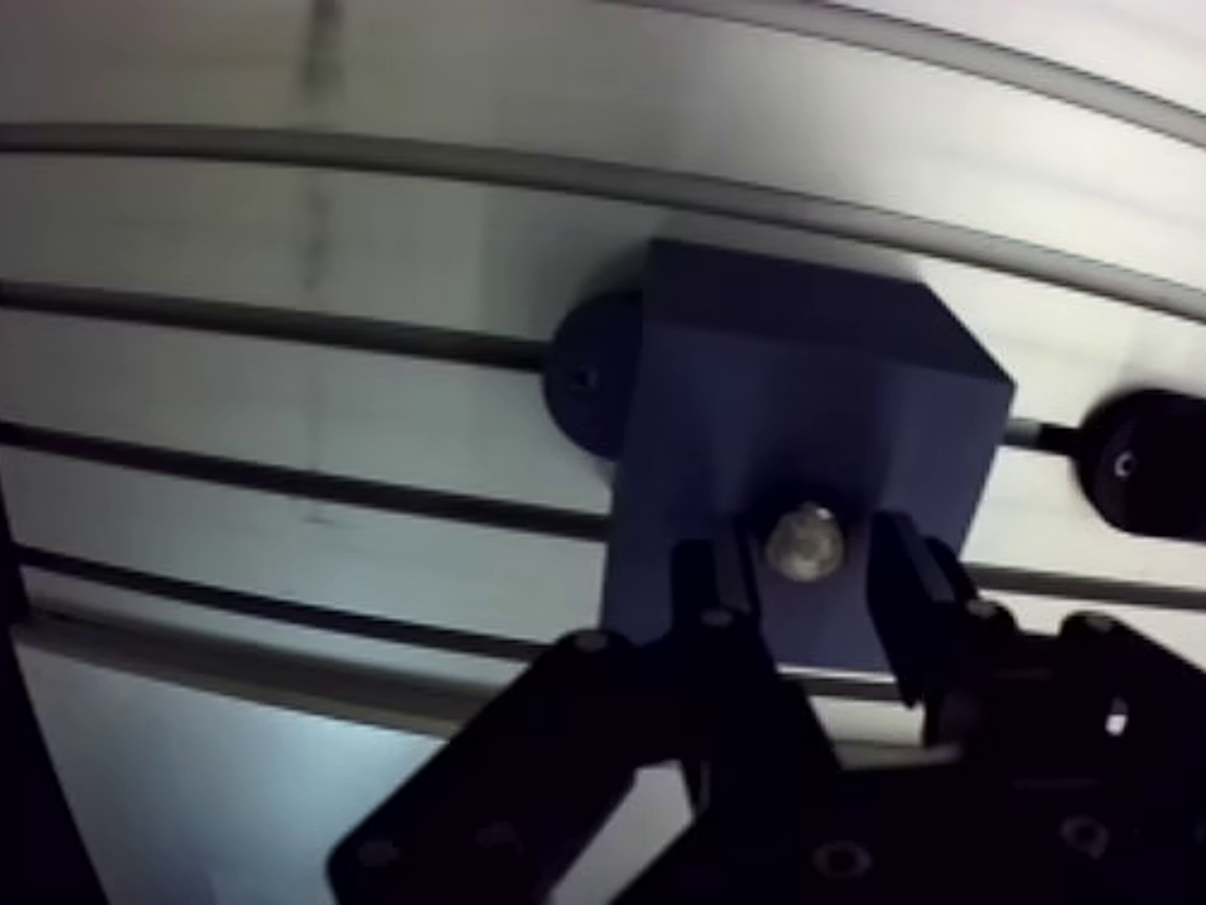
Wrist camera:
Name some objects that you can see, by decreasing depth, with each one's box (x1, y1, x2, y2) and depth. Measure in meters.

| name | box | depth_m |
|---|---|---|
| black plastic part | [542, 291, 643, 460] | 0.236 |
| silver metal knob | [765, 503, 845, 582] | 0.178 |
| blue box | [602, 241, 1013, 672] | 0.174 |

